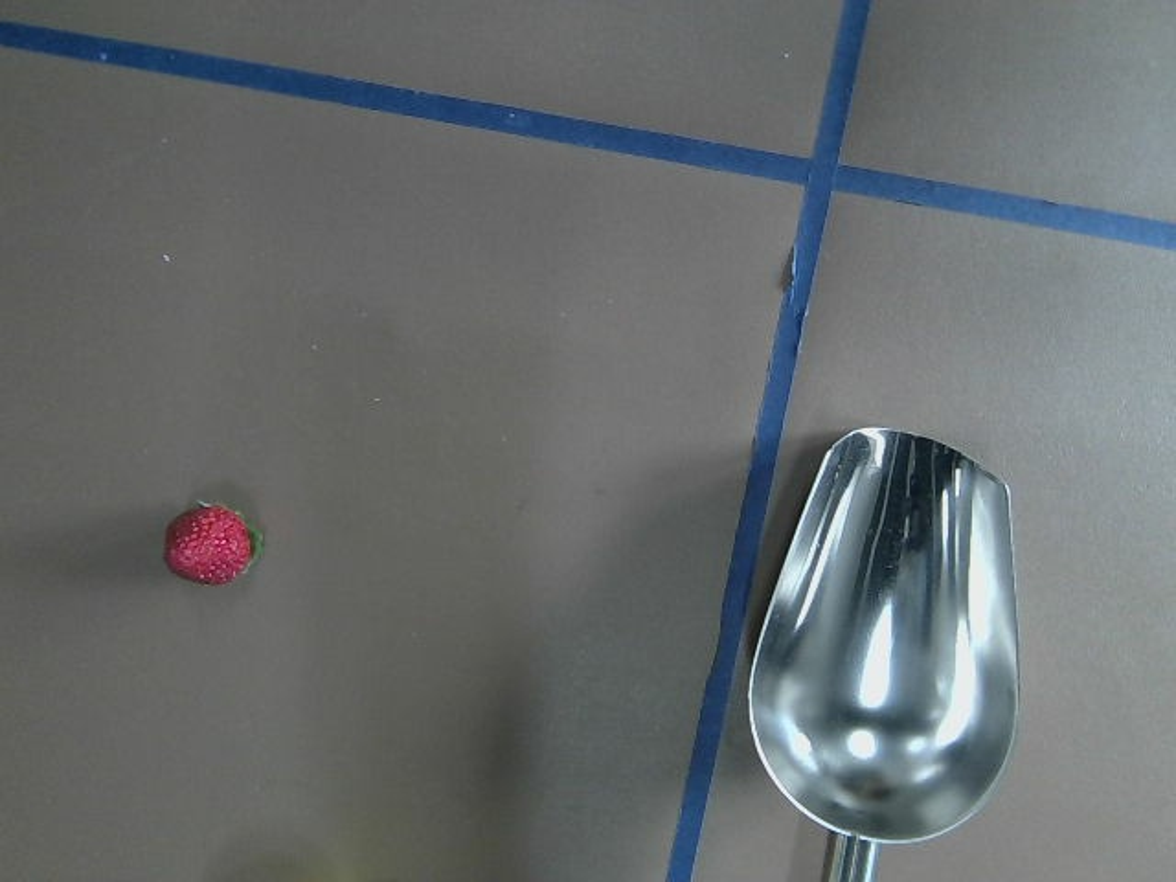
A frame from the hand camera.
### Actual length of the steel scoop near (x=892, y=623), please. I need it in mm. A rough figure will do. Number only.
152

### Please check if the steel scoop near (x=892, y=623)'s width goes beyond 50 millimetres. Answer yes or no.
Yes.

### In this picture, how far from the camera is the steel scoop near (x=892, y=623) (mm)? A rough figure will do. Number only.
321

